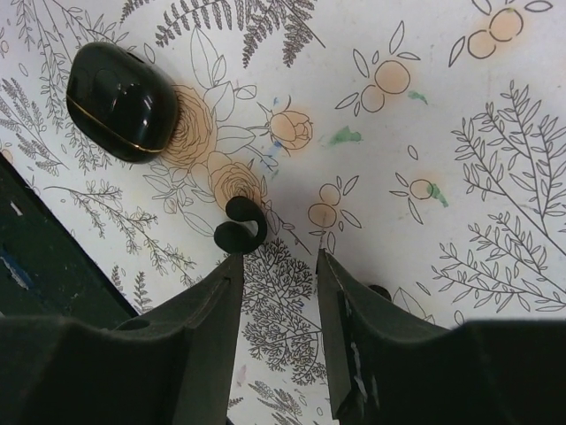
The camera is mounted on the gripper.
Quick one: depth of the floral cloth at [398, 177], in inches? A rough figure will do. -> 5 in
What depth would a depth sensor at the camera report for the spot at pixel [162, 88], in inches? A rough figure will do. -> 6 in
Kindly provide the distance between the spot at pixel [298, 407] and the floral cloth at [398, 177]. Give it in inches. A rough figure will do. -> 5 in
